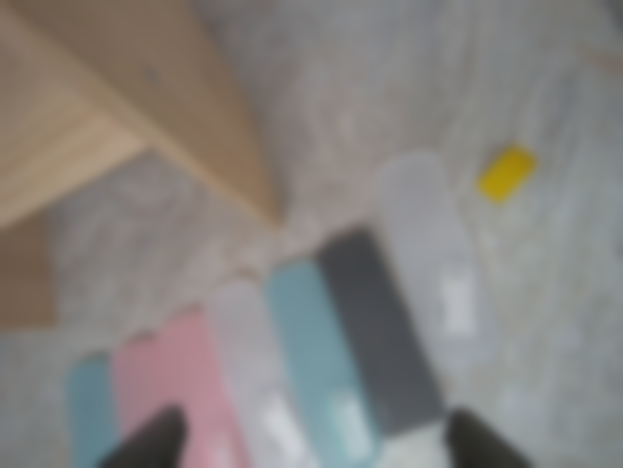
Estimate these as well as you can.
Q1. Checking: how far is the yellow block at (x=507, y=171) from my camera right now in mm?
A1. roughly 286 mm

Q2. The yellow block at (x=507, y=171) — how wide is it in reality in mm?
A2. roughly 30 mm

